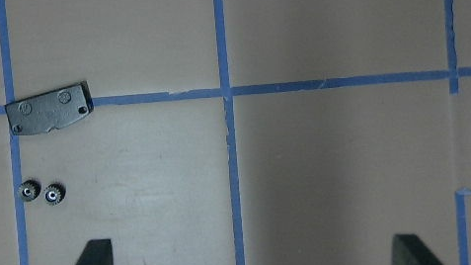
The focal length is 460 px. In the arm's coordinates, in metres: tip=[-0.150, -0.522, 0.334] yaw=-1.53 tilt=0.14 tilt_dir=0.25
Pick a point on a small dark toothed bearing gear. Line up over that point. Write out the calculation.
Small dark toothed bearing gear: pixel (54, 193)
Spot straight below the gripper: (237, 143)
Gap right in the picture: about -0.201 m
Gap up in the picture: about -0.051 m
Picture right, in the arm's axes = (cos(yaw), sin(yaw)) = (cos(-1.53), sin(-1.53)) = (0.041, -0.999)
Picture up, in the arm's axes = (-sin(yaw), cos(yaw)) = (0.999, 0.041)
Move = gap right * picture right + gap up * picture up = -0.201 * (0.041, -0.999) + (-0.051) * (0.999, 0.041) = (-0.059, 0.199) m
Goal = tip + move = (-0.150, -0.522) + (-0.059, 0.199) = (-0.209, -0.323) m
Distance to move = sqrt((-0.059)^2 + 0.199^2) = 0.208 m
Lined up before moving (within 0.02 m)? 0.208 >= 0.02, so no
